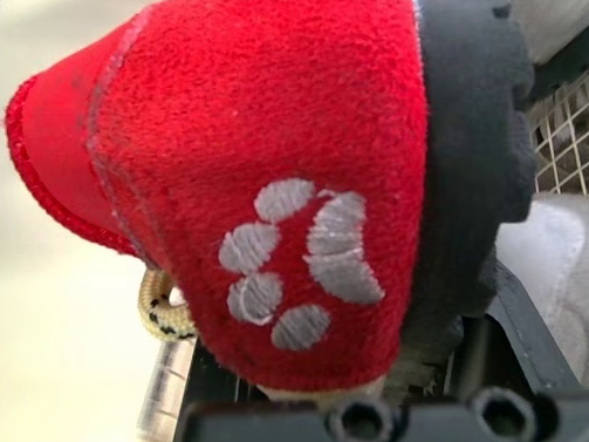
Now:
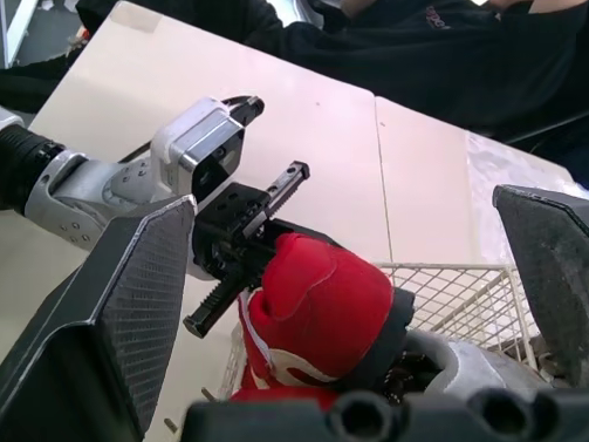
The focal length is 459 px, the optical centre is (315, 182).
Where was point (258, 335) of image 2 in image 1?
moved
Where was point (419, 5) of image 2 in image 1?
out of view
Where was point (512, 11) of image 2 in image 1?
out of view
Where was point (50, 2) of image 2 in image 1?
out of view
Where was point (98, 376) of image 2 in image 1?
on the gripper
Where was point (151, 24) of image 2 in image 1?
out of view
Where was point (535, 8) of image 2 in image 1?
out of view
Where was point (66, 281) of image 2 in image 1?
on the gripper
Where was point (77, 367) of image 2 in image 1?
on the gripper
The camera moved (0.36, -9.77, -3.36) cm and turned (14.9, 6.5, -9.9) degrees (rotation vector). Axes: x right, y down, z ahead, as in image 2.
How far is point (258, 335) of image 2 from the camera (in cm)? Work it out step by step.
Match in image 1: it moved, so can't triangulate
Depth by eye: about 17.7 cm
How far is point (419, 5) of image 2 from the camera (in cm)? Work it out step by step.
Match in image 1: out of view, so can't triangulate
Depth by eye: about 101.9 cm
